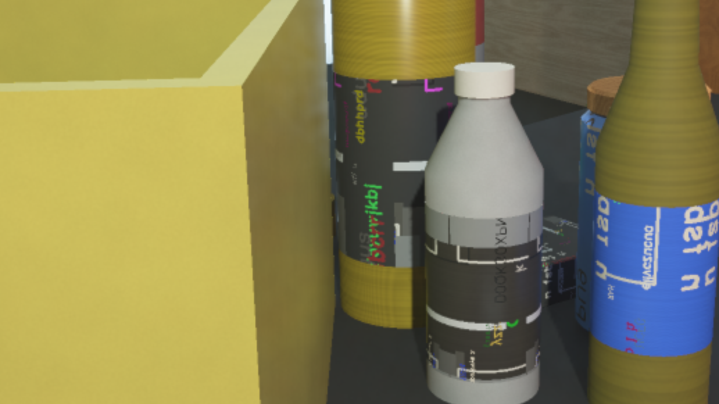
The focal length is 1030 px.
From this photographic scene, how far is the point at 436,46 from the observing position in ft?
1.932

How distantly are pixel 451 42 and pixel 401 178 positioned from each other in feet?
0.278

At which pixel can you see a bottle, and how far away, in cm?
(394, 64), 58.9 cm

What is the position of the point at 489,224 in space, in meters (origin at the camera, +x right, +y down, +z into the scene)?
(0.064, 0.011, 0.507)

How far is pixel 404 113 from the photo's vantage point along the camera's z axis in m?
0.596

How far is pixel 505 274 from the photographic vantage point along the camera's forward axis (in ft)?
1.692

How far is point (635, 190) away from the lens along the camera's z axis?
48.1 cm

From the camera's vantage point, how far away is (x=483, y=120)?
50.7 cm

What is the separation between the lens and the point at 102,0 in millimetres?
609

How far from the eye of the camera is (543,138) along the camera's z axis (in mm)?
1097

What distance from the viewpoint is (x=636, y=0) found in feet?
1.570

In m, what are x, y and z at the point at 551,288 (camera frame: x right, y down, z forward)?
(0.123, 0.055, 0.661)

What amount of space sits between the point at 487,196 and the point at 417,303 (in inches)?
5.78
